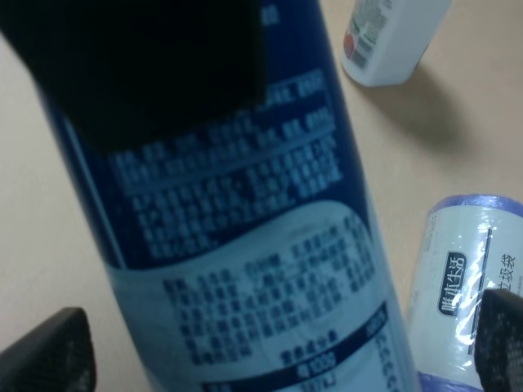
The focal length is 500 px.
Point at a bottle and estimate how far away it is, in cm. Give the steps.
Location: (389, 33)
Opposite edges: (343, 43), (429, 43)
Size in pixels = 429 - 343 = 86 px
Real size ≈ 6.0 cm
Depth = focal length · real size / size in pixels = 500 · 6.0 / 86 = 34.9 cm
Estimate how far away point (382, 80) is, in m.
0.38
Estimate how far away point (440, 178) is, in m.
0.36
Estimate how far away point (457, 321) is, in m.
0.25
